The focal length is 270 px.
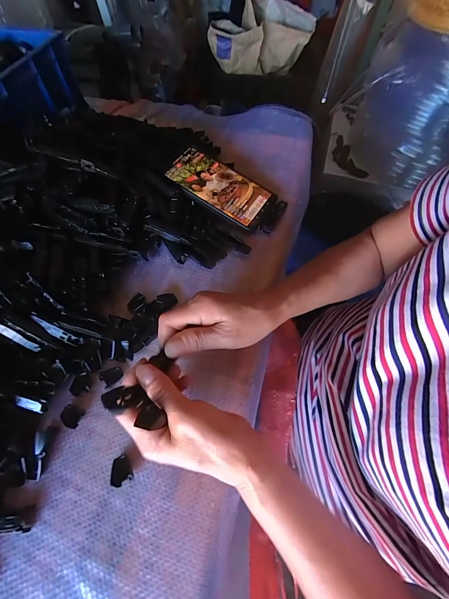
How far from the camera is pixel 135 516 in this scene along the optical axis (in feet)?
0.820

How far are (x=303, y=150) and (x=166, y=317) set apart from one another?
15.31 inches

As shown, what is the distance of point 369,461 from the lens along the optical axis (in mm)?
230

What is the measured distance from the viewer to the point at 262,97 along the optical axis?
104.3 centimetres

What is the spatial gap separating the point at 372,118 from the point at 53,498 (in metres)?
0.937

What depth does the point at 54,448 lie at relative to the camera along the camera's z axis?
0.892ft

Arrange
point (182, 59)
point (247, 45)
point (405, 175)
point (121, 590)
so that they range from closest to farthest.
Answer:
point (121, 590), point (405, 175), point (247, 45), point (182, 59)

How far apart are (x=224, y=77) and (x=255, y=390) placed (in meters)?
1.134

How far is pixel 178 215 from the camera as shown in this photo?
36.4 cm

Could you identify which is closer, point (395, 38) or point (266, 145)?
point (266, 145)

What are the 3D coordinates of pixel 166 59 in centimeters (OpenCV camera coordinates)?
(-22.0, -90.0, 93.4)

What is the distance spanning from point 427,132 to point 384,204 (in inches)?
7.11

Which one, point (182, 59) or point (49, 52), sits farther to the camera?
point (182, 59)

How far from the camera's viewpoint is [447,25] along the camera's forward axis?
1.590 feet

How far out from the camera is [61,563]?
0.782 feet

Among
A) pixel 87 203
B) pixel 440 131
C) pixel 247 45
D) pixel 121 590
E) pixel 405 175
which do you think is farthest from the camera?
pixel 247 45

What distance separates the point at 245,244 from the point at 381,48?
2.503ft

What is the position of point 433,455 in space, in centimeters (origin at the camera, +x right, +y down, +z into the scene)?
(12.6, 9.4, 18.1)

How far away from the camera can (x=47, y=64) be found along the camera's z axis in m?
0.397

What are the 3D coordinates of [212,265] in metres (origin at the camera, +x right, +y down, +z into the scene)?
(-0.018, -0.047, 0.357)

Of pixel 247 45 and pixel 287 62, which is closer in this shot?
pixel 247 45

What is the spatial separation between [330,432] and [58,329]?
323mm

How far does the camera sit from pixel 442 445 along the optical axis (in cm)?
17.9
